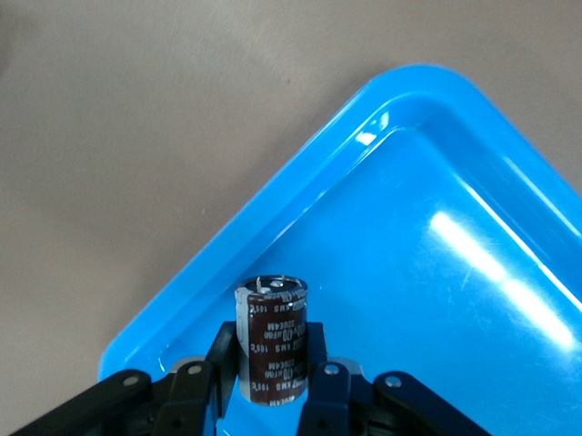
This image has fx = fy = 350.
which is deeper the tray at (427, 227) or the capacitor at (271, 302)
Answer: It would be the tray.
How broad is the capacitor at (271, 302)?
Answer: 2.7 cm
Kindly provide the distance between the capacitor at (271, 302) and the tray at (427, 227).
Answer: Approximately 10.5 cm.
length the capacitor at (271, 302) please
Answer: Approximately 5.2 cm.
